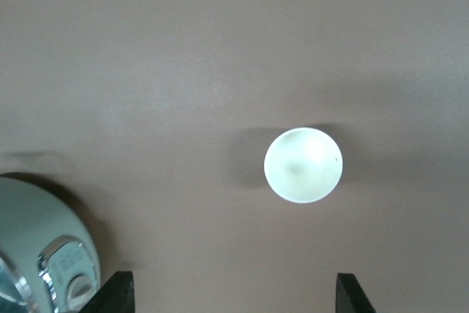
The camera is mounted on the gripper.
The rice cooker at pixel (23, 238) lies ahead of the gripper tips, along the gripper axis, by 185 millimetres.
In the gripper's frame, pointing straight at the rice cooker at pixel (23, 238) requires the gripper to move down.
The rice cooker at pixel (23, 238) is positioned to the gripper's left.
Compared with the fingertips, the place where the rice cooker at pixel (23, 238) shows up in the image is higher.
